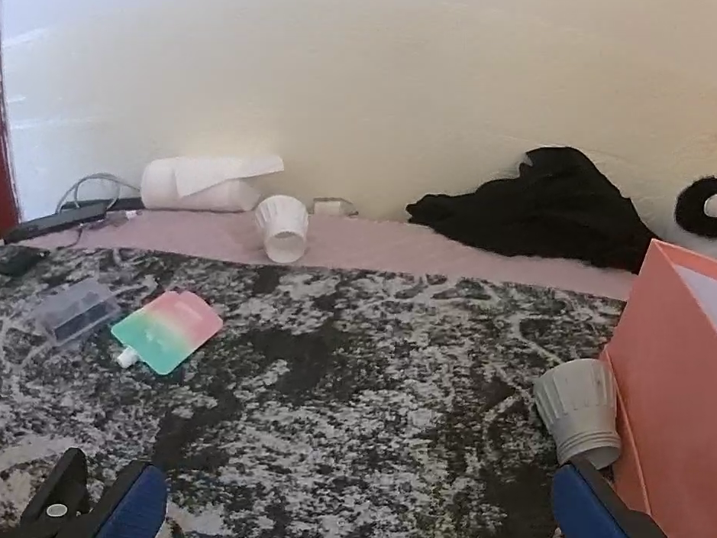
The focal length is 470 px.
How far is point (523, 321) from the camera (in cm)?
39.8
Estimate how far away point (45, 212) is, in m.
0.748
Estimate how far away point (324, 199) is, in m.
0.665
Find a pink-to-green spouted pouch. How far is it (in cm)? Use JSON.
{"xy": [168, 330], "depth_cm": 35.0}
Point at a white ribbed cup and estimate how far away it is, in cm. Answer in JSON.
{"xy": [282, 225], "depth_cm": 46.2}
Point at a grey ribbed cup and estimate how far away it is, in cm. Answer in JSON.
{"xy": [580, 410], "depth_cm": 26.0}
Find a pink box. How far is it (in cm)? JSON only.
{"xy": [683, 393], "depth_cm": 20.3}
